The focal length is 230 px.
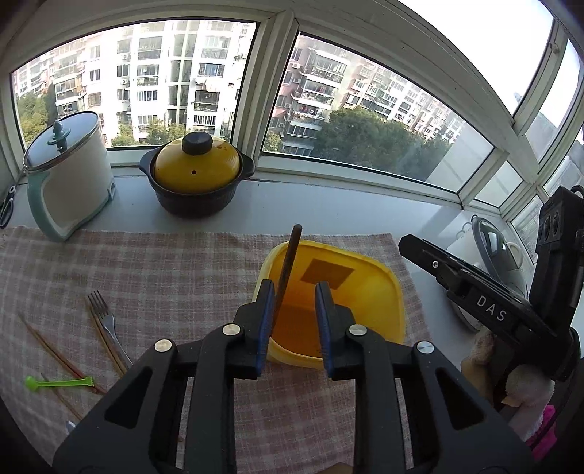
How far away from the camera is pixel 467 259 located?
367 millimetres

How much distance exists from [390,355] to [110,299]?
0.341 m

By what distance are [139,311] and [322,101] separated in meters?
0.498

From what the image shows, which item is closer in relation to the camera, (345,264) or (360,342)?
(360,342)

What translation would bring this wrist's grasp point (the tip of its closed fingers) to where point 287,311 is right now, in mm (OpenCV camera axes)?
(-9, 82, 179)

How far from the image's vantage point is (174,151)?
1.006ft

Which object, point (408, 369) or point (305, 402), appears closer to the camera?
point (408, 369)

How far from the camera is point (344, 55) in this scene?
1.073 ft

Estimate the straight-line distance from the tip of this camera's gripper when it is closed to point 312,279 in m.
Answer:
0.140

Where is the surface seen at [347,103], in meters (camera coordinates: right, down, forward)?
(0.117, -0.277, 0.424)

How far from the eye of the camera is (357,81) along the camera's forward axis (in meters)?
0.379

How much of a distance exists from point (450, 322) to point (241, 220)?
0.494 m

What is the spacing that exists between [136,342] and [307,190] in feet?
1.453

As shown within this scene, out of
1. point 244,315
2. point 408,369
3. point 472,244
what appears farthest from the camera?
point 472,244

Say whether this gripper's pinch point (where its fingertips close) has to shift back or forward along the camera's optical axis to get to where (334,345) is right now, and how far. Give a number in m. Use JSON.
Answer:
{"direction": "back", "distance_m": 0.058}

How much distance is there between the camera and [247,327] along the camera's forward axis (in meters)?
0.084

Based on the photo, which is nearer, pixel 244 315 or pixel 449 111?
pixel 244 315

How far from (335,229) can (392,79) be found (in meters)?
0.363

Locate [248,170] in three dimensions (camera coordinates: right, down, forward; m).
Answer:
(-0.074, -0.100, 0.362)

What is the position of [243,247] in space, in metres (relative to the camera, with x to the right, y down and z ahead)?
(-0.080, 0.028, 0.356)

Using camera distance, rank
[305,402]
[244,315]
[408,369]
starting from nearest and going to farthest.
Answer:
[408,369] → [244,315] → [305,402]

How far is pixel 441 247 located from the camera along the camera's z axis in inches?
21.38

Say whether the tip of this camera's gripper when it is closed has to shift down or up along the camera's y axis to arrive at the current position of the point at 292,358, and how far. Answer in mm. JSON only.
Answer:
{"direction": "down", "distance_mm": 60}

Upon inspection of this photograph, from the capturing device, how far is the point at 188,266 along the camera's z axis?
1.002 feet

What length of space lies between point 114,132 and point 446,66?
2.347ft

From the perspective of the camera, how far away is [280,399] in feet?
0.751

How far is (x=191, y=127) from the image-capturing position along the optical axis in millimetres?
398
